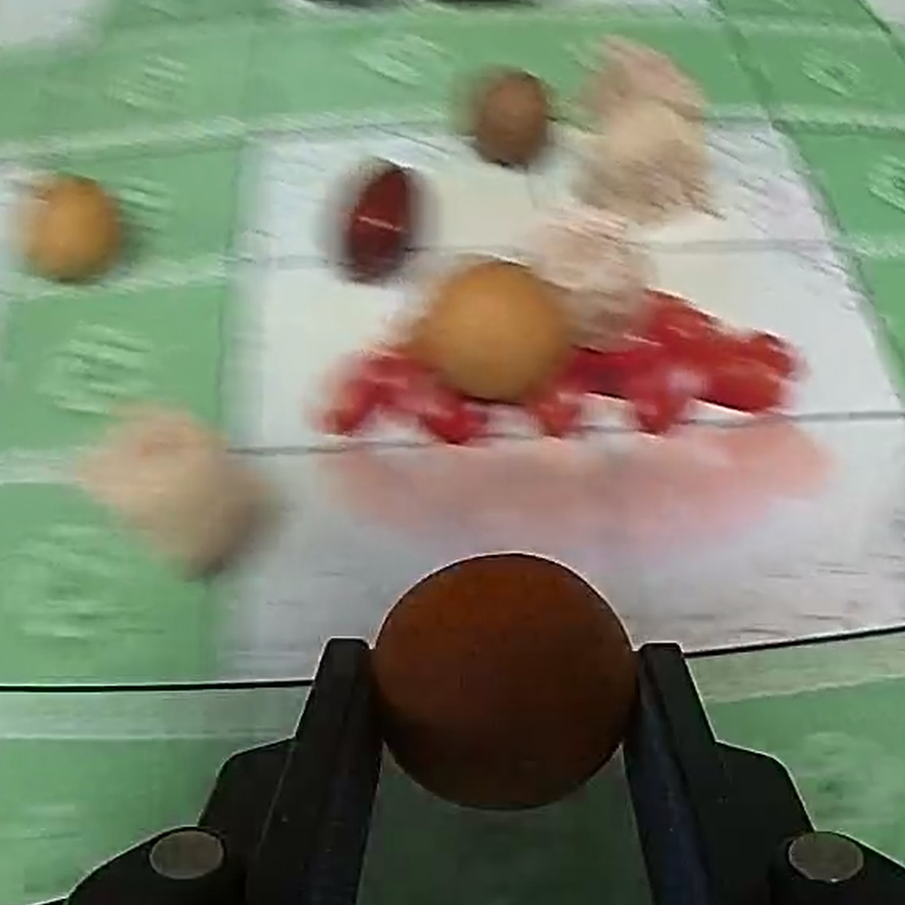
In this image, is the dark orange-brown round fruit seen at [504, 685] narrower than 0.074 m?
Yes.
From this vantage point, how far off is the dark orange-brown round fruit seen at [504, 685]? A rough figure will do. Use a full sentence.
The dark orange-brown round fruit seen at [504, 685] is at a depth of 4 in.
